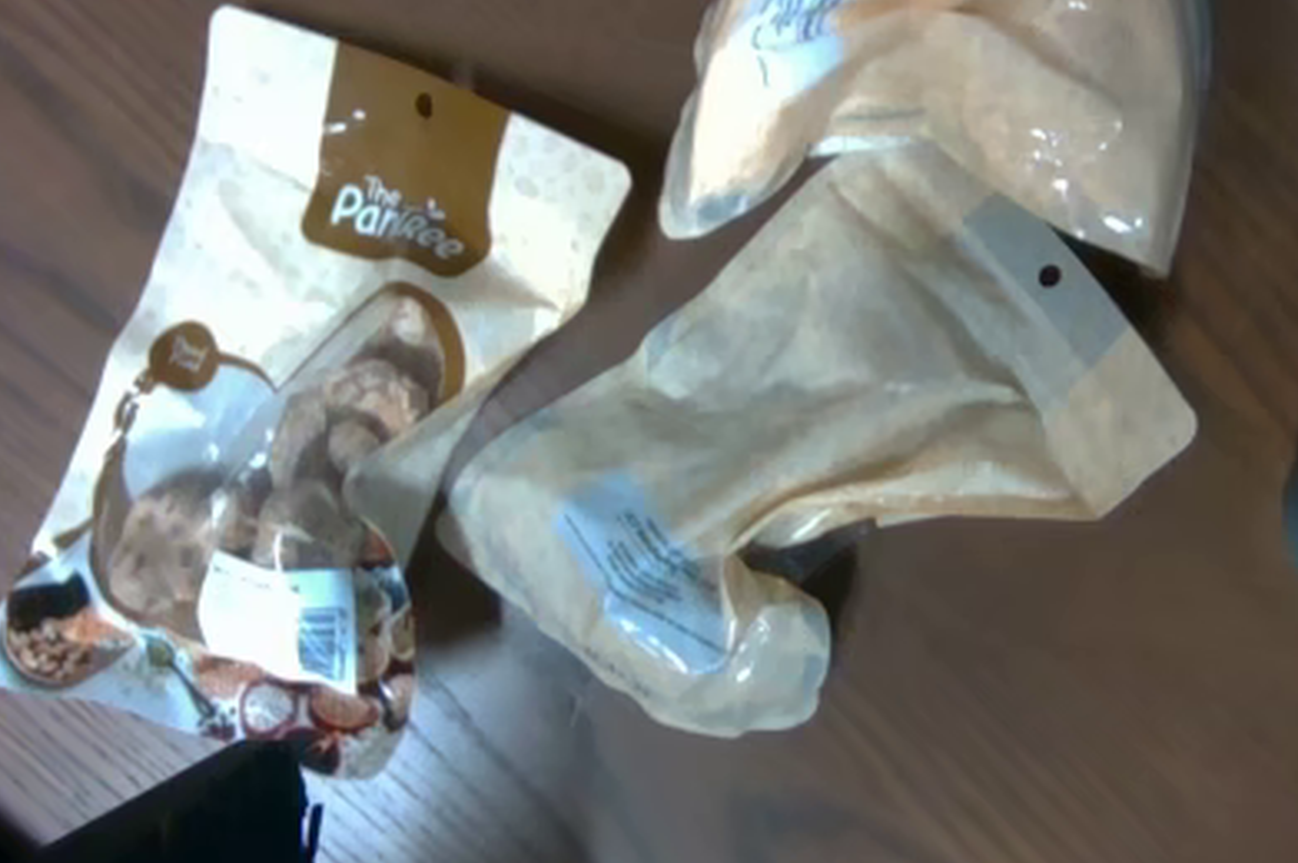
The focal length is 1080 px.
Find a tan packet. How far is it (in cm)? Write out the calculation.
Location: (901, 373)
Opposite edges: (582, 655), (1071, 252)
Span in the image = sqrt((1071 - 582)^2 + (655 - 252)^2) = 634 px
Physical span ≈ 20.4 cm
Distance = focal length * physical span / span in the image = 1080 * 20.4 / 634 = 34.8 cm
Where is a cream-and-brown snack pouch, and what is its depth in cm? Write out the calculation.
Location: (393, 217)
Opposite edges: (182, 726), (429, 78)
Span in the image = sqrt((429 - 182)^2 + (726 - 78)^2) = 693 px
Physical span ≈ 22.1 cm
Distance = focal length * physical span / span in the image = 1080 * 22.1 / 693 = 34.4 cm
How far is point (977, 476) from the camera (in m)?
0.332
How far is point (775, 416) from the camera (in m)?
0.342
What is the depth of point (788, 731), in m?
0.379
